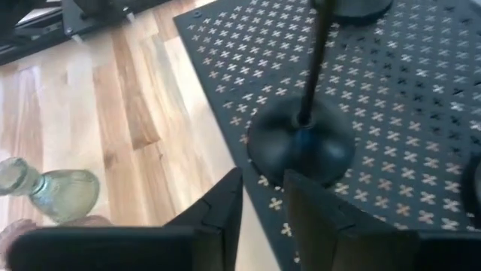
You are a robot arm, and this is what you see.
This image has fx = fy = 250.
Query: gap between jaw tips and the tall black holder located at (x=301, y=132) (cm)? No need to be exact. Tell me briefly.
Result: 6 cm away.
